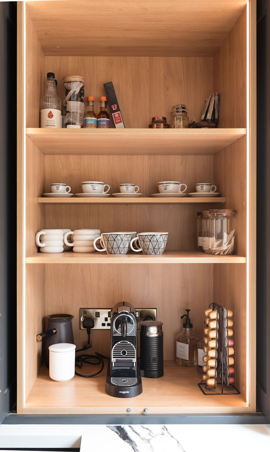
- Please tell me how long the syrup bottle with pump @ (187,344) is. [metres]
- 0.25 m.
- What is the true length of the glass storage jar @ (73,101), not its size in pixels? [metres]
- 0.22 m.
- Set the gripper width for the black coffee package box @ (114,105): how wide is it? [metres]
- 0.04 m.
